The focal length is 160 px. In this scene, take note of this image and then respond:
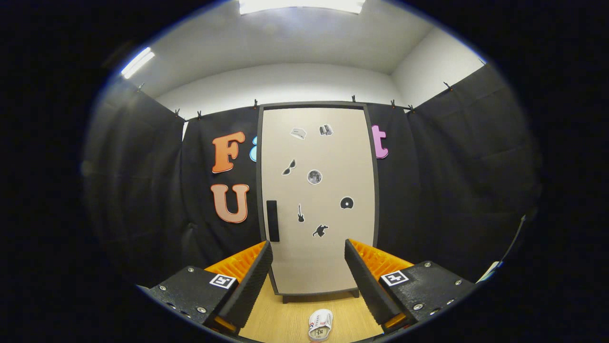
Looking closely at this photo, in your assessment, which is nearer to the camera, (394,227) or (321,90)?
(394,227)

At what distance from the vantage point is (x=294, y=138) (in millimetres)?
427

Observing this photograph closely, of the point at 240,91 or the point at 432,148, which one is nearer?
the point at 432,148

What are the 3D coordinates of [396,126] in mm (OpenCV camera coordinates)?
(694, -467, 1040)

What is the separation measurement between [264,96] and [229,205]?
3.727ft

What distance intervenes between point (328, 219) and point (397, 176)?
2.714 feet

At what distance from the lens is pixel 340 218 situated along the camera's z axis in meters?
0.409

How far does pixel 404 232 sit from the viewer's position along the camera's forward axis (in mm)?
928

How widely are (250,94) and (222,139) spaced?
0.681 meters

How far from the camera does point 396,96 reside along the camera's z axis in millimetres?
1391

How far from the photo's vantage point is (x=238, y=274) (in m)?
0.080

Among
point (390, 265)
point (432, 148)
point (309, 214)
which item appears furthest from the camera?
point (432, 148)

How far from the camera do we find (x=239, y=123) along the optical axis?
0.981m

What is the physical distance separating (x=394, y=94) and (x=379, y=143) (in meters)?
1.077

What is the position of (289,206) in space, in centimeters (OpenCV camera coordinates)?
(-5.1, 8.9, 40.8)

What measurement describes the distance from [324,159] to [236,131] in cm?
84.4

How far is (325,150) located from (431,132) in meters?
0.984

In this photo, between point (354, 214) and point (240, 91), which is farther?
point (240, 91)

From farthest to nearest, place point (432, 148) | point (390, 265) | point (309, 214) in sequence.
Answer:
1. point (432, 148)
2. point (309, 214)
3. point (390, 265)

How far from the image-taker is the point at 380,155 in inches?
39.22

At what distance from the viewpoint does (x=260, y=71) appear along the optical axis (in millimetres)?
1289

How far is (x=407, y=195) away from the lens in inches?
37.98

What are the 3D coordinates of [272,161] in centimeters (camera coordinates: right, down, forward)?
(-10.0, -5.2, 42.0)
